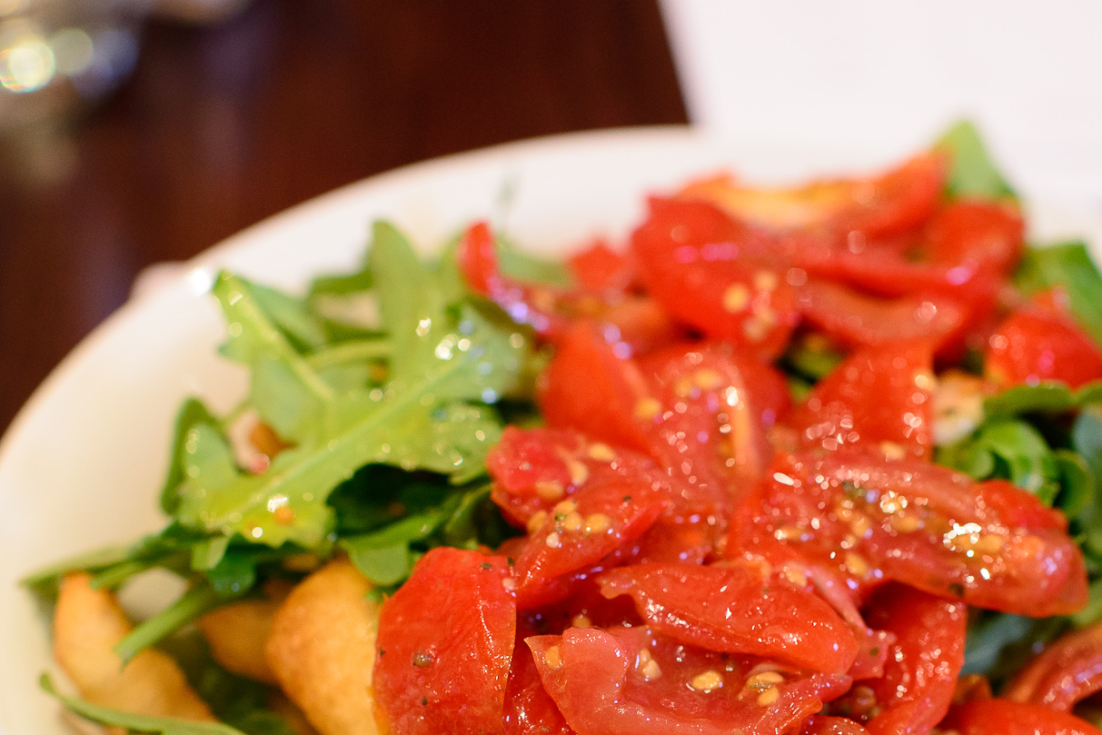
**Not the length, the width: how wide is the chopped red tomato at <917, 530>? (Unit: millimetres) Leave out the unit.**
16

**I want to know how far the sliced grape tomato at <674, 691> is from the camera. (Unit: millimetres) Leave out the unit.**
217

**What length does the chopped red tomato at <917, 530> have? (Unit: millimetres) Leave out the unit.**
45

